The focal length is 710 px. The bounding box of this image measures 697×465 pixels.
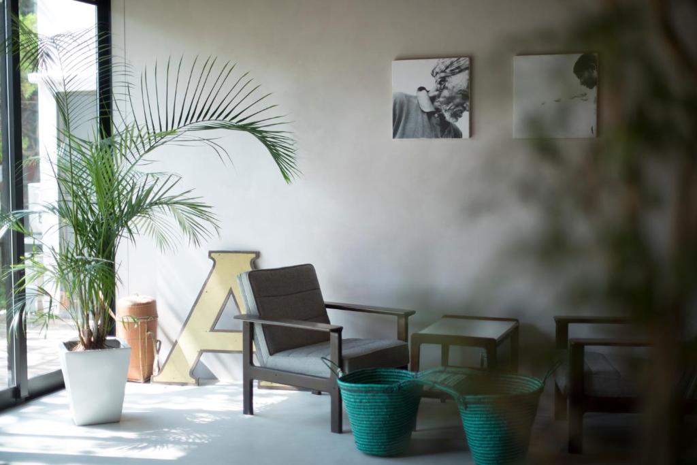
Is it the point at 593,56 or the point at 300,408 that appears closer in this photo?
the point at 593,56

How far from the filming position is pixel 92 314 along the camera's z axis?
3.87 meters

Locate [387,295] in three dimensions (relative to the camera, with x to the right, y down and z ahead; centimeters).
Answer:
(25, 41, 457)

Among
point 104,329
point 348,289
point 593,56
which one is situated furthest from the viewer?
point 348,289

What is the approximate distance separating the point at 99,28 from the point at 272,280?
226 centimetres

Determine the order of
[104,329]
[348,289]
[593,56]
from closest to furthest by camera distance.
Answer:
[593,56] < [104,329] < [348,289]

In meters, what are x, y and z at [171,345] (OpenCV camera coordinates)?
(-1.26, 0.80, 5.02)

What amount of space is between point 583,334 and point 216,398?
7.60 ft

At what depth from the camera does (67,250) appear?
3.78m

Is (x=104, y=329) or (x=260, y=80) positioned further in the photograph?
(x=260, y=80)

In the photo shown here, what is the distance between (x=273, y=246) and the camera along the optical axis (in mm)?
4797

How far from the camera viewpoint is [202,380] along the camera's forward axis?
493 cm

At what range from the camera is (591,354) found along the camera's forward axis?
12.6 feet

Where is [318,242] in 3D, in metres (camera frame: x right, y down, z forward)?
(-0.20, 0.07, 4.71)

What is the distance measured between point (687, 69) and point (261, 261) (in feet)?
14.4

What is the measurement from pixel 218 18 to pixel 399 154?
5.12ft

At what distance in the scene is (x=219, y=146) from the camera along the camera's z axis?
4785mm

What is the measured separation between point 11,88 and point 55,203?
0.79 metres

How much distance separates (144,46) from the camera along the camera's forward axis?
16.2ft

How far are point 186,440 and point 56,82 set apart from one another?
235 cm

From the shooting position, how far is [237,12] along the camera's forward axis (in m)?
4.78

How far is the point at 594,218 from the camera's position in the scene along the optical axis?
20.8 inches
